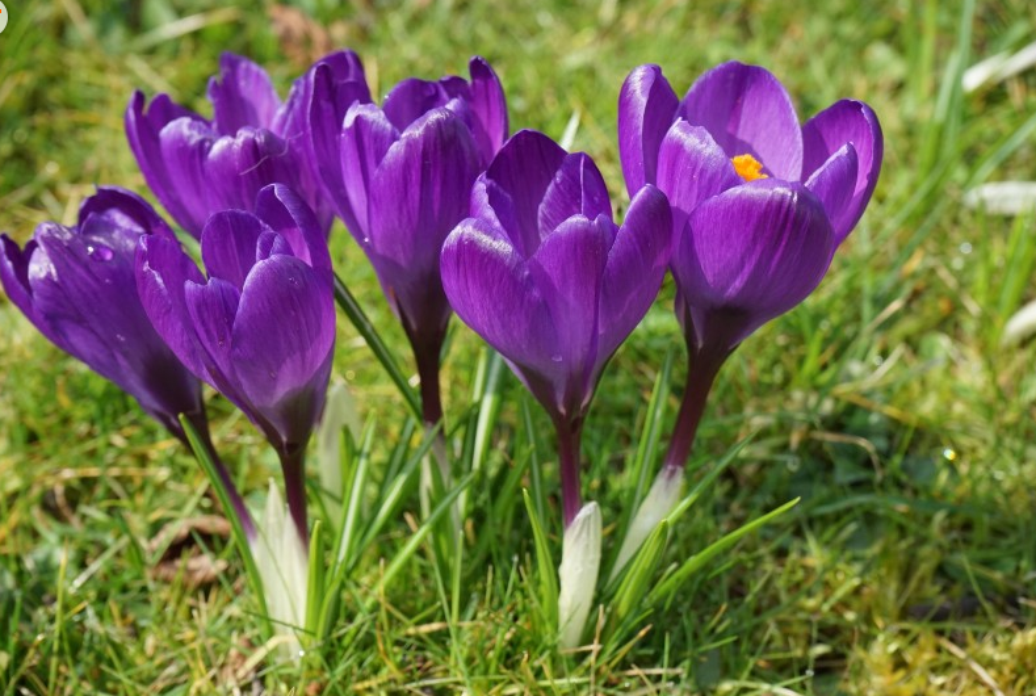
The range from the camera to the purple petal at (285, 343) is 37.2 centimetres.
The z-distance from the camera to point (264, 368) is 37.4 centimetres.
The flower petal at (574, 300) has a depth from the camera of 36.8 centimetres.
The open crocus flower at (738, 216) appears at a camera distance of 36.1 centimetres.
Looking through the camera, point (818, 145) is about 39.3 centimetres away.
